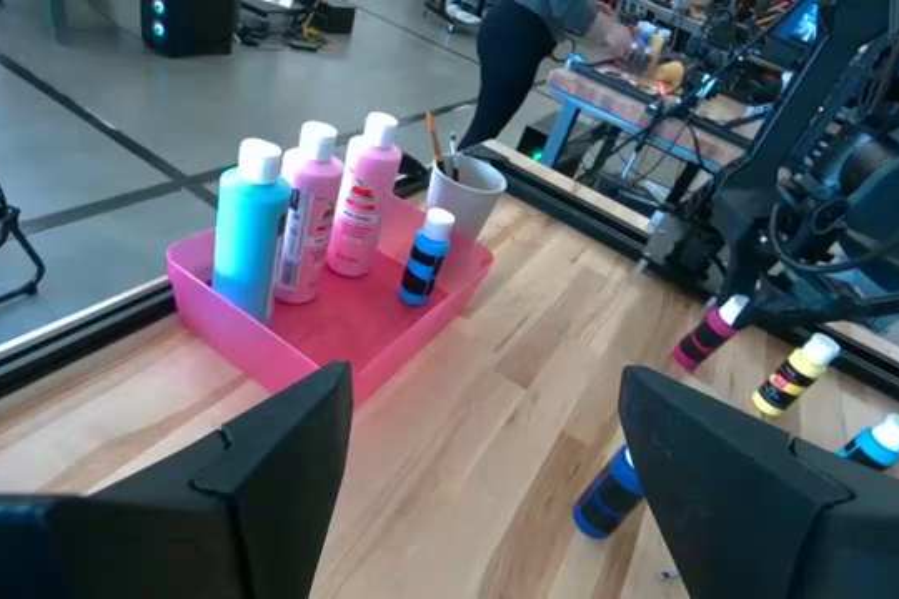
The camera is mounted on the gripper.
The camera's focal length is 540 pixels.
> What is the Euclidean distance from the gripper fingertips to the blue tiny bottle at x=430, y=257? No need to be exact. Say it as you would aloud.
Forty-one centimetres.
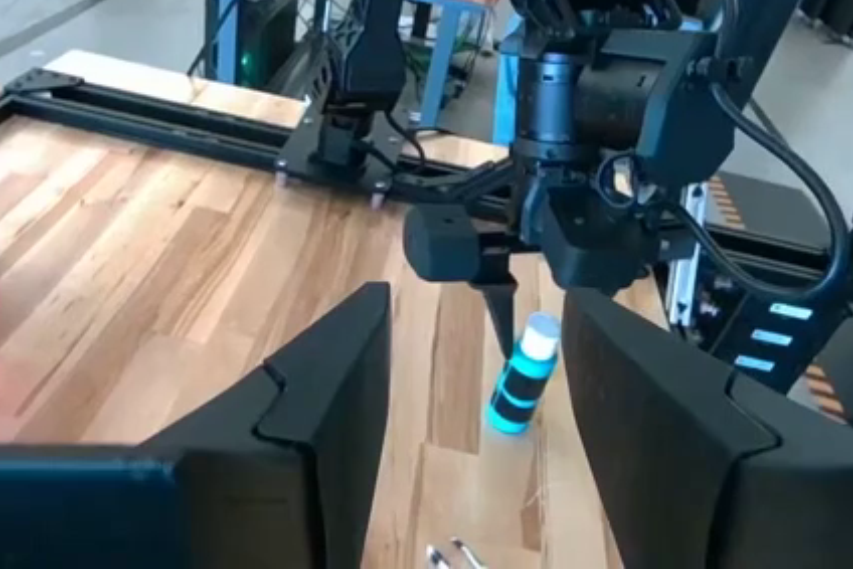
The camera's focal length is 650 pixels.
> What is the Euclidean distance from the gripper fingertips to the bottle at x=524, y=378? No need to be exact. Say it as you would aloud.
Thirty-seven centimetres.
